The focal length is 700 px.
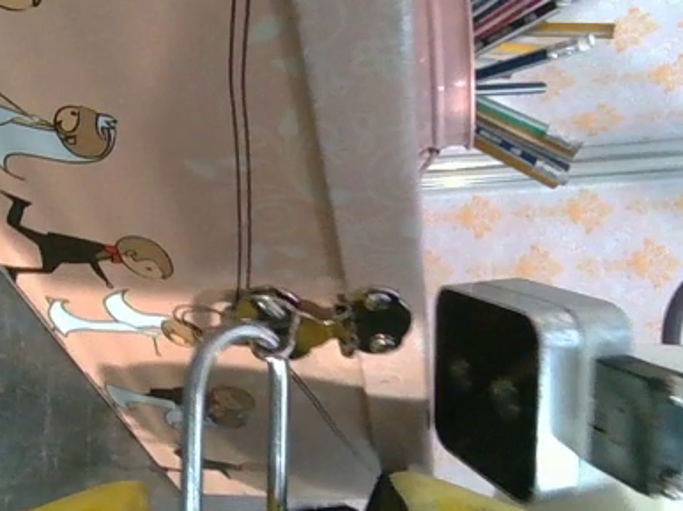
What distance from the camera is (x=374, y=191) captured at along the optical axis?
0.369 ft

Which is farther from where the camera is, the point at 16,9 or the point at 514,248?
the point at 514,248

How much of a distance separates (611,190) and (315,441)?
0.761m

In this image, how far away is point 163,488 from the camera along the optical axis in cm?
21.8

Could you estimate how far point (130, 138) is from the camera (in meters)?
0.108

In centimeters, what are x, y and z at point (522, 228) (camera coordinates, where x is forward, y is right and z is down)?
(85.0, 21.2, -3.2)

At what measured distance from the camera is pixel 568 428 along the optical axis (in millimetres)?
144

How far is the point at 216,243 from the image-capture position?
0.126 m

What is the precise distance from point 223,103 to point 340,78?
18mm

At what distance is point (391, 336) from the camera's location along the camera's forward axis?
13.9 centimetres

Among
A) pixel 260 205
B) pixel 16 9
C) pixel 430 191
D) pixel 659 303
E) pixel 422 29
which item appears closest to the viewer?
pixel 16 9

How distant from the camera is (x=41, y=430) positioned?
150mm

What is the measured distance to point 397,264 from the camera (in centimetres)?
12.5

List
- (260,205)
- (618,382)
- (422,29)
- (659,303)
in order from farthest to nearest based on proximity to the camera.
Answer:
1. (659,303)
2. (422,29)
3. (618,382)
4. (260,205)

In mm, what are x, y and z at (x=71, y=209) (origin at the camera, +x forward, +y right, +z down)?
(121, -49, -8)

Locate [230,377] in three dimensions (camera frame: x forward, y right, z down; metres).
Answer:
(0.155, -0.025, 0.027)

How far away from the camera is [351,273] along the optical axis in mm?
127

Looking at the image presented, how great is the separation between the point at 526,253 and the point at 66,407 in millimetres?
733

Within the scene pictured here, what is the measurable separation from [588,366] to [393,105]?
2.87 inches

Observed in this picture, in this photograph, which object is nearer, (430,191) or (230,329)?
(230,329)

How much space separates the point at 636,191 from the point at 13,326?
0.823 m

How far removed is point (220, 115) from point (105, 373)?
0.091m
